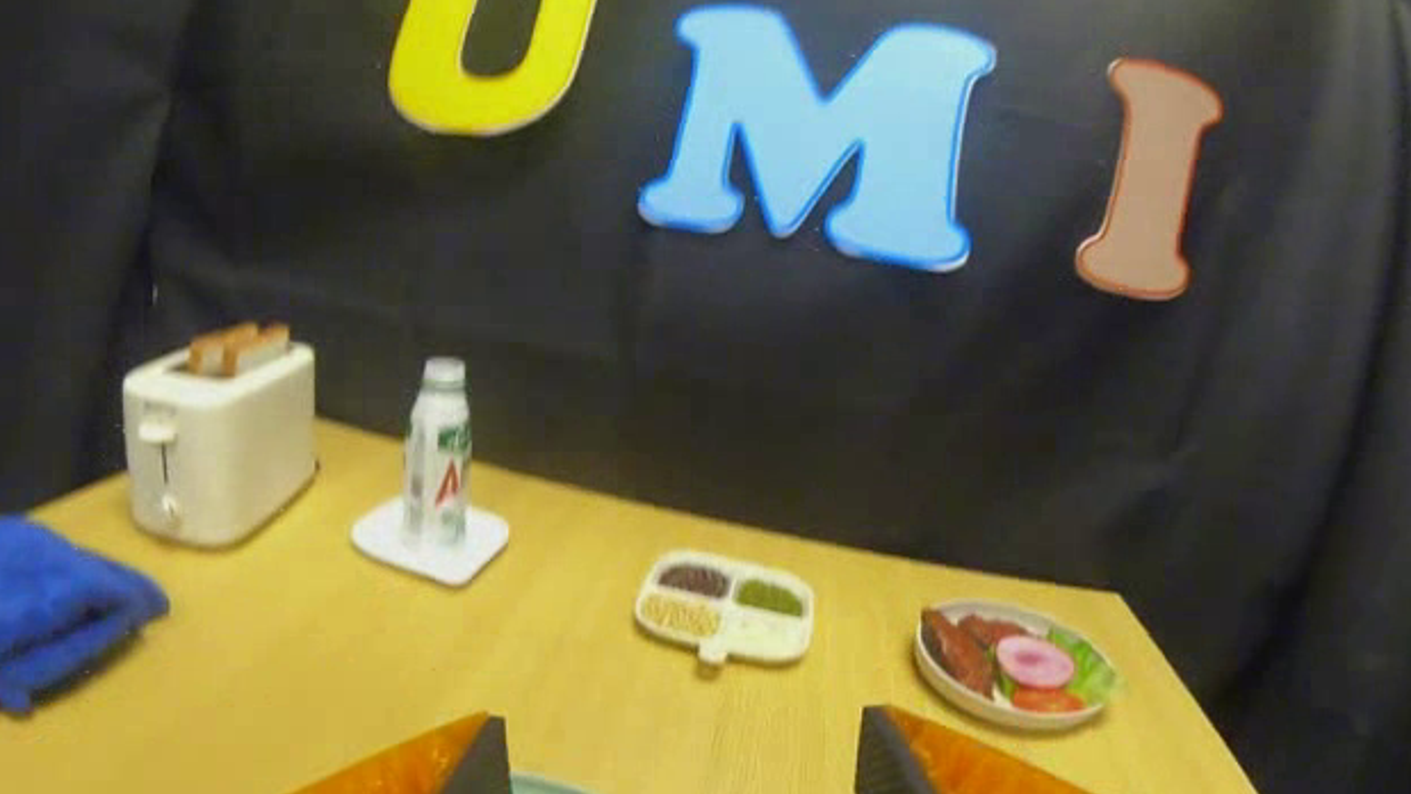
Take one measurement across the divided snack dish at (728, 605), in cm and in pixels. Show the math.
Physical span: about 16.6 cm
Edge pixels: (636, 590), (813, 634)
Apparent span = sqrt((813 - 636)^2 + (634 - 590)^2) = 182 px
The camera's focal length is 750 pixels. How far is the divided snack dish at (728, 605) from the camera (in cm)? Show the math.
Distance from the camera = focal length * physical span / apparent span = 750 * 16.6 / 182 = 68.4 cm
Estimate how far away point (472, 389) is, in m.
0.917
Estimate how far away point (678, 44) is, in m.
0.743
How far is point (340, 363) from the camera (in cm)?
95.4
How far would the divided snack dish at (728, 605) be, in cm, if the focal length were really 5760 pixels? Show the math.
Distance from the camera = focal length * physical span / apparent span = 5760 * 16.6 / 182 = 525.4 cm
